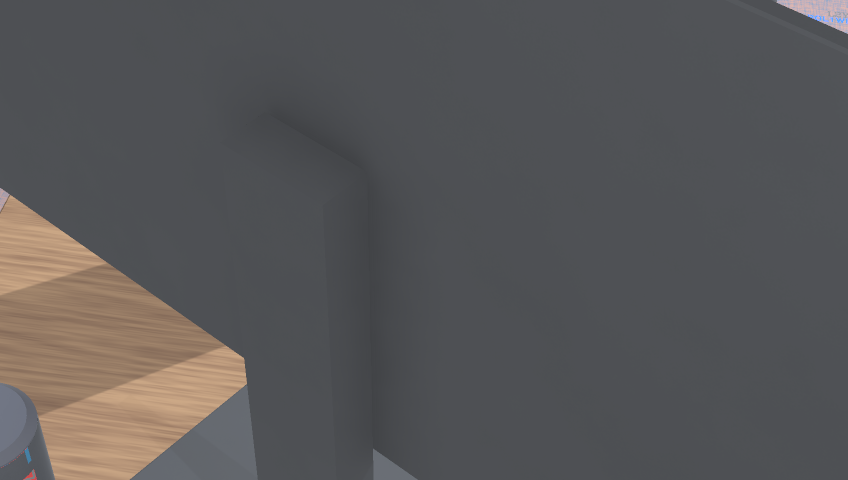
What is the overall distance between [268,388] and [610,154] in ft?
0.829

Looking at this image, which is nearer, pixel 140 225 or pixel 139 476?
pixel 140 225

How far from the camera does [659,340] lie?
505mm

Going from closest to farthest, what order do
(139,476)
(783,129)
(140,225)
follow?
(783,129)
(140,225)
(139,476)

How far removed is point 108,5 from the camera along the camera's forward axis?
629 mm

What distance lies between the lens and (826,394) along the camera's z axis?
46.5cm

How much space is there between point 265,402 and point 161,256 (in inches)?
3.99

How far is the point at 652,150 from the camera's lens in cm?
45.7

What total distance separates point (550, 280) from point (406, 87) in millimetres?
86

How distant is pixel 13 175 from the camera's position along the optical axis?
793mm

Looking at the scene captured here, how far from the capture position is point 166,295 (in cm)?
74.8

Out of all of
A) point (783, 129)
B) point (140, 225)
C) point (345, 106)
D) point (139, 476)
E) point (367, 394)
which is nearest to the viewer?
point (783, 129)

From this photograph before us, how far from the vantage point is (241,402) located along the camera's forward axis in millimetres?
830

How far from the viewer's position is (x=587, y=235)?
19.70 inches

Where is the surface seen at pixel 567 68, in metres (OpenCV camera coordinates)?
(0.045, -0.054, 0.463)

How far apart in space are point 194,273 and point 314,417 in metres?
0.108

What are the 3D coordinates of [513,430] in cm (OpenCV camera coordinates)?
(3.6, 7.7, 59.9)

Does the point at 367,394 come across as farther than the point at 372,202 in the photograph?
Yes

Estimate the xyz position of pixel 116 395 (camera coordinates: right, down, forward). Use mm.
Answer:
(-177, 89, 845)

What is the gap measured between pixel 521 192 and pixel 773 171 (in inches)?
4.22

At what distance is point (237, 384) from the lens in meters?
0.852

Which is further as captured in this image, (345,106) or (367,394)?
(367,394)

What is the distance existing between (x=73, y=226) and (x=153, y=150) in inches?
4.95
